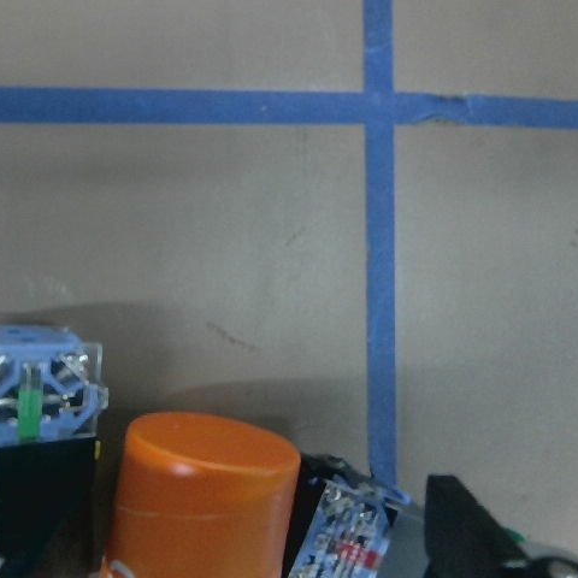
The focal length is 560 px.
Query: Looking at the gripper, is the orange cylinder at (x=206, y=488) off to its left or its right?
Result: Left.
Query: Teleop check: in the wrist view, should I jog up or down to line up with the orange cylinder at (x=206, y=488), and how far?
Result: Up: 0.017 m.
